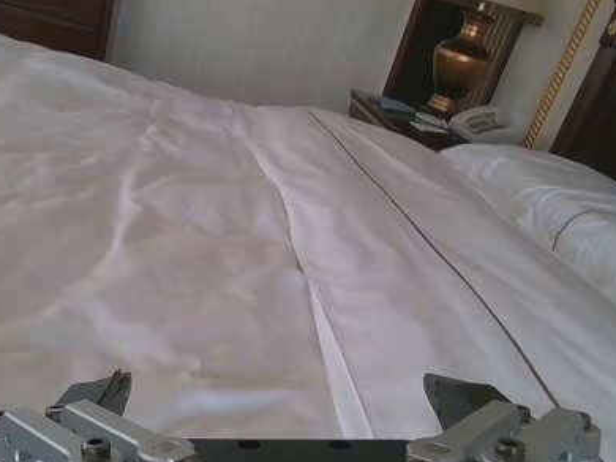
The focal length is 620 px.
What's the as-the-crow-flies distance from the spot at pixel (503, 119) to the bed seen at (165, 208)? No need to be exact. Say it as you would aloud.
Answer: one thousand six hundred fifty-two millimetres
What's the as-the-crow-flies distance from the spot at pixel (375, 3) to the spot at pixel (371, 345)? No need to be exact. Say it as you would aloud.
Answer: three thousand two hundred seventy-seven millimetres
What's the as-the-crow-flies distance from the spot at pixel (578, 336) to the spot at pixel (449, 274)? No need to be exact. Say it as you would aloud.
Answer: one hundred fifty-one millimetres
